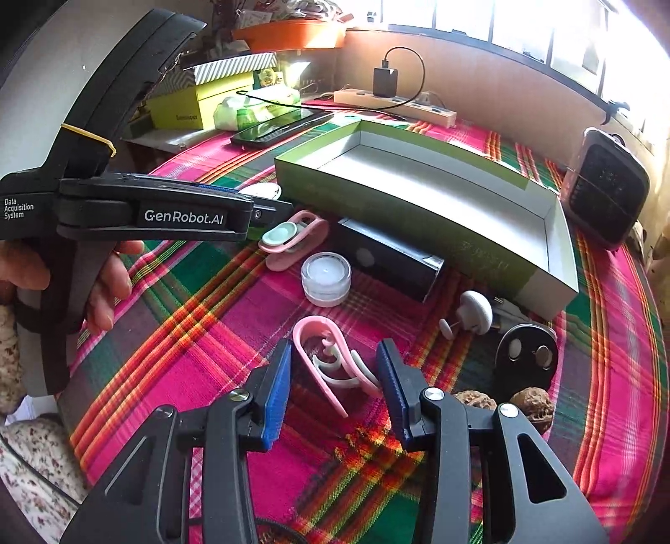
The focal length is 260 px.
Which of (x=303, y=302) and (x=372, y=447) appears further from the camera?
(x=303, y=302)

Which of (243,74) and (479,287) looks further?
(243,74)

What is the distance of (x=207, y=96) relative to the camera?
13.43 inches

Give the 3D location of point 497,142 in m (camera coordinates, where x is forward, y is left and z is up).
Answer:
(0.371, -0.319, 0.269)

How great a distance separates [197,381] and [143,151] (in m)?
1.00

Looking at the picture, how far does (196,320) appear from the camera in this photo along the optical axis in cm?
13.7

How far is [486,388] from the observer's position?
0.11 meters

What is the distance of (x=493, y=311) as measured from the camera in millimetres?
126

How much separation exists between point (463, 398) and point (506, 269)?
84 millimetres

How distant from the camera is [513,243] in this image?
0.583 feet

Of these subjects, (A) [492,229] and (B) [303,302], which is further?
(A) [492,229]

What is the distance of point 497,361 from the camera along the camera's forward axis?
0.349ft

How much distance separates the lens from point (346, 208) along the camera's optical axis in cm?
17.8

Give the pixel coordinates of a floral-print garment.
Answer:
(25, 456)

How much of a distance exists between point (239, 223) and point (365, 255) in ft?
0.24

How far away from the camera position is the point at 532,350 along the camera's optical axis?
10.2 cm

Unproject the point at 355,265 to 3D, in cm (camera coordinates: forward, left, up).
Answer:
(15.6, -1.3, 0.9)

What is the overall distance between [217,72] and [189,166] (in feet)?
0.71
